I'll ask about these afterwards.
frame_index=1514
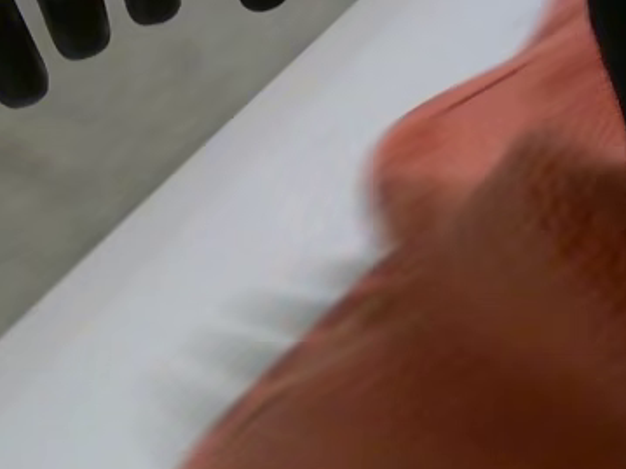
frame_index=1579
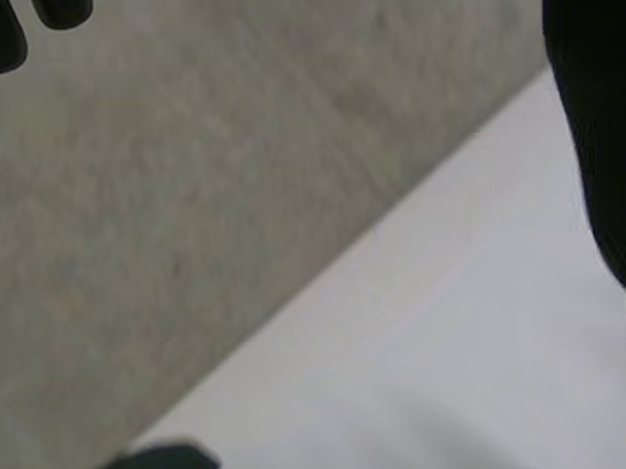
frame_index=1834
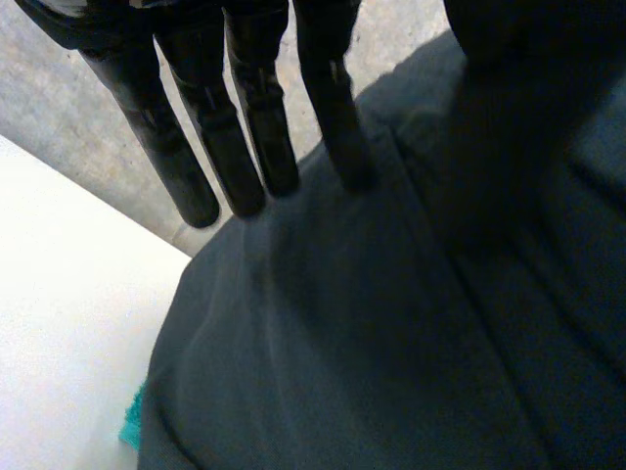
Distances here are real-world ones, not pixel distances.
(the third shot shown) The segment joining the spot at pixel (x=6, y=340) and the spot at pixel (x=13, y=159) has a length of 24.3 centimetres.
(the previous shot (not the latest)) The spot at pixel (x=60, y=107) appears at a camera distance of 59.8 centimetres.
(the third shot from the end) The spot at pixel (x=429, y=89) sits 34.0 centimetres from the camera.
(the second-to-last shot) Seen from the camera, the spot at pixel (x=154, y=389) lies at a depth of 65.8 centimetres.
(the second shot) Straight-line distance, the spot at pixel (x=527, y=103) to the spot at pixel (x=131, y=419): 49.2 centimetres.
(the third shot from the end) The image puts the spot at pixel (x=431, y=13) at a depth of 46.5 centimetres.
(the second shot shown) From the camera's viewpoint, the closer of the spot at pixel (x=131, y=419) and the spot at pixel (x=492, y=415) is the spot at pixel (x=492, y=415).
